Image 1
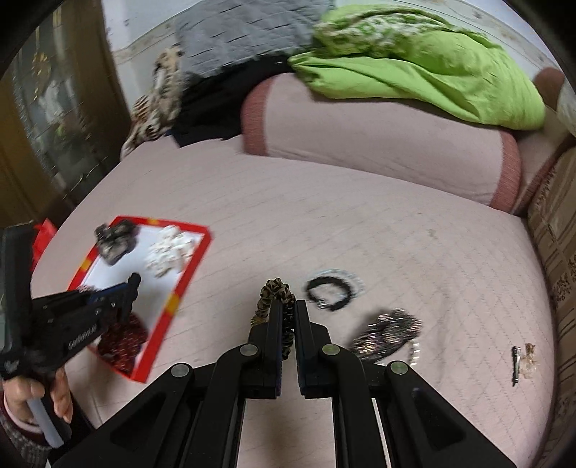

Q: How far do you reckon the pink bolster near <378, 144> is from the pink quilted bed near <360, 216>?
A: Approximately 20.7 cm.
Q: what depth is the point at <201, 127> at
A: The depth is 60.8 cm.
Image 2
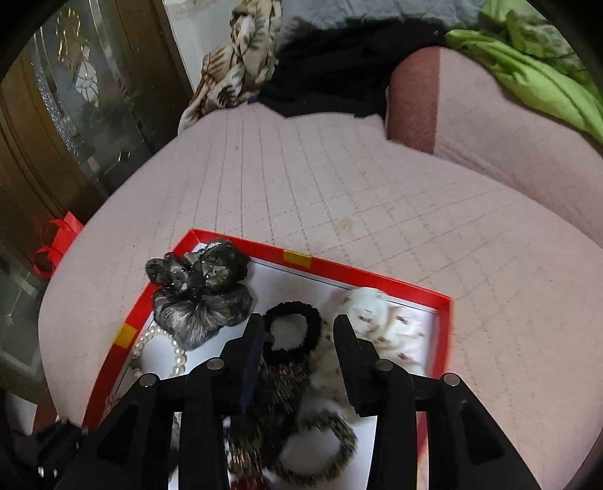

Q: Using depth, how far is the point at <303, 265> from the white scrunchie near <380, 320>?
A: Close to 8.3 cm.
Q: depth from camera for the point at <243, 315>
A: I'd estimate 18.0 cm.
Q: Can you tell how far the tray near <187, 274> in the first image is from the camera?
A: The camera is 30.1 cm from the tray near <187, 274> in the first image.
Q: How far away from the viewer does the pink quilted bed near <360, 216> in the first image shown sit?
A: The camera is 36.9 cm from the pink quilted bed near <360, 216> in the first image shown.
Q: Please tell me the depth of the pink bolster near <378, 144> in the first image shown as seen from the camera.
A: Roughly 43.1 cm.
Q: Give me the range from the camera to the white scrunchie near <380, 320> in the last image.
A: The camera is 14.5 cm from the white scrunchie near <380, 320> in the last image.
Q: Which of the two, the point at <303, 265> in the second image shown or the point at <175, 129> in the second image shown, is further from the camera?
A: the point at <175, 129> in the second image shown
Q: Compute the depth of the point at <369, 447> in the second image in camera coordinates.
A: Looks like 11.7 cm.
